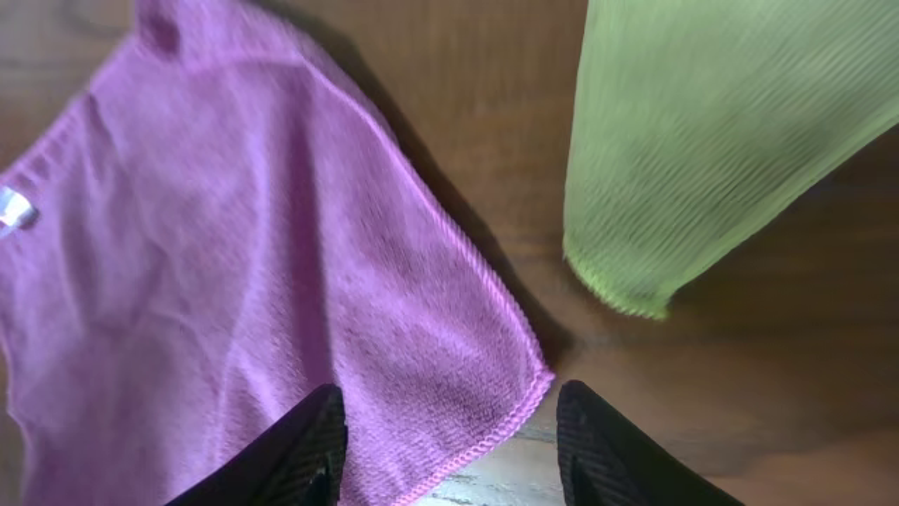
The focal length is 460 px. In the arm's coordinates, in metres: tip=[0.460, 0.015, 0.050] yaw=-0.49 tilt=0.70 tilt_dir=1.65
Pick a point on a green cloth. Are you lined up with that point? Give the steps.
Green cloth: at (738, 90)
Going straight down, the gripper lands at: (519, 383)
Gap right in the image ≈ 0.064 m
Gap up in the image ≈ 0.082 m
Image right, in the arm's axes = (cos(yaw), sin(yaw)) = (cos(-0.49), sin(-0.49)) = (0.882, -0.471)
Image up, in the arm's axes = (-sin(yaw), cos(yaw)) = (0.471, 0.882)
Move = gap right × image right + gap up × image up = 0.064 × (0.882, -0.471) + 0.082 × (0.471, 0.882) = (0.095, 0.042) m
Goal = tip + move = (0.460, 0.015) + (0.095, 0.042) = (0.555, 0.057) m
Length of the move = √(0.095² + 0.042²) = 0.104 m
Lined up (within 0.02 m)? 0.104 ≥ 0.02, so no
